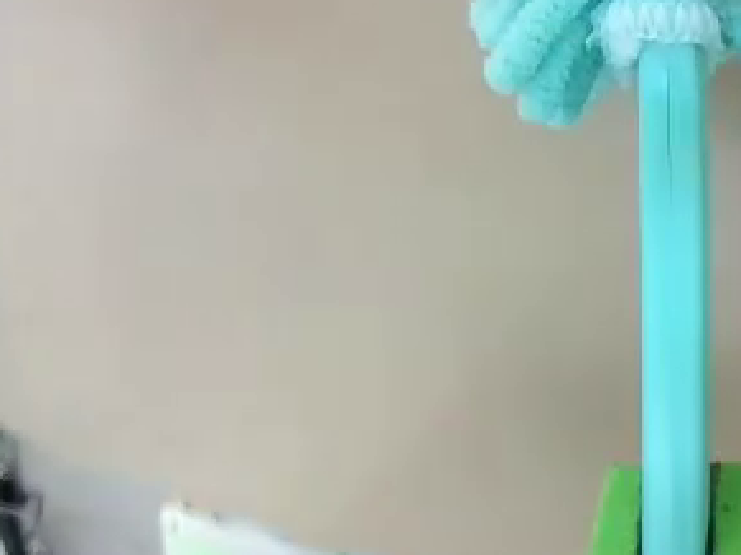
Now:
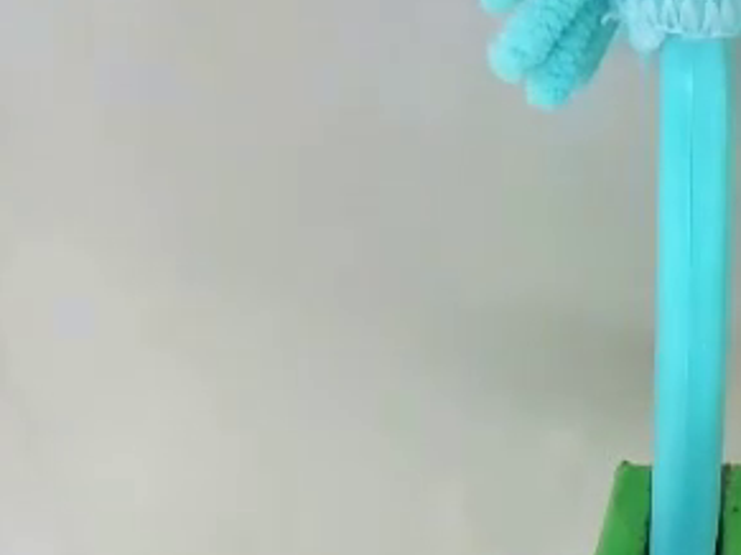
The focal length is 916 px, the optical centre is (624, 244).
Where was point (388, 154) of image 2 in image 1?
out of view
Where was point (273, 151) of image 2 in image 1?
out of view
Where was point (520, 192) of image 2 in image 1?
out of view
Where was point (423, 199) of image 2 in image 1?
out of view
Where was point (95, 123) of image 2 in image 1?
out of view
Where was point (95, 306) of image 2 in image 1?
out of view
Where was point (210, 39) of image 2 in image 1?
out of view
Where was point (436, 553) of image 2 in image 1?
out of view
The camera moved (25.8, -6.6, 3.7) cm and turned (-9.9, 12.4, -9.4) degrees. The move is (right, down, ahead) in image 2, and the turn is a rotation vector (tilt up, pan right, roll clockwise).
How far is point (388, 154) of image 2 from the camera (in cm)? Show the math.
Match in image 1: out of view, so can't triangulate
Estimated depth ≈ 25.1 cm
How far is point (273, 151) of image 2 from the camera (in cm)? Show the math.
Match in image 1: out of view, so can't triangulate
Estimated depth ≈ 25.4 cm
